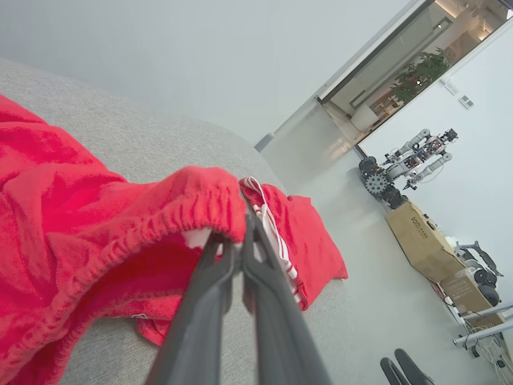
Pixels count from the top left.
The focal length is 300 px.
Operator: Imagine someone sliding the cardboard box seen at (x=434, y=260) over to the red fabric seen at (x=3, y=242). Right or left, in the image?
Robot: left
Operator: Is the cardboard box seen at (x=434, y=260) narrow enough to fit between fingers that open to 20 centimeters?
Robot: No.
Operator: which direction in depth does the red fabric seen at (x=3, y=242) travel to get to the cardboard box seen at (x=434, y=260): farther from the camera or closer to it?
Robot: farther
